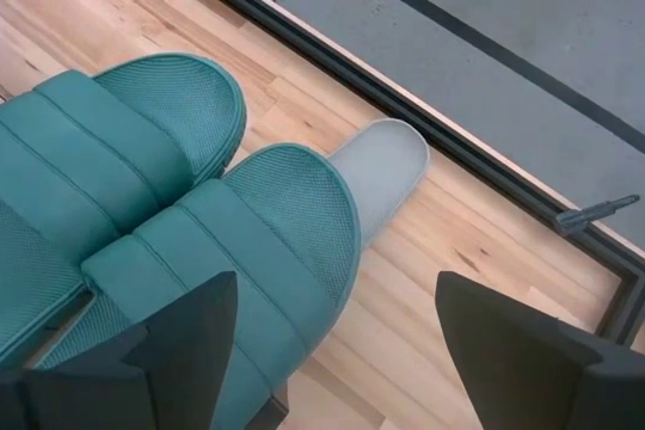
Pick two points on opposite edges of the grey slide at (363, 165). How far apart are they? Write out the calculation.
Actual span ≈ 8.0 cm
Edge pixels: (342, 146), (403, 200)
Apparent span = √((403 - 342)² + (200 - 146)²) = 81 px
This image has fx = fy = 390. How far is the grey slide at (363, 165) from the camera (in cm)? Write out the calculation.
Distance = focal length × actual span / apparent span = 390 × 8.0 / 81 = 38.5 cm
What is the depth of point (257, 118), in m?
0.423
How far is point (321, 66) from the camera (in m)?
0.444
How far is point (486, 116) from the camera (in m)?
1.407
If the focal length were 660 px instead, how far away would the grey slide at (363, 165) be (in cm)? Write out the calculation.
Distance = focal length × actual span / apparent span = 660 × 8.0 / 81 = 65.2 cm
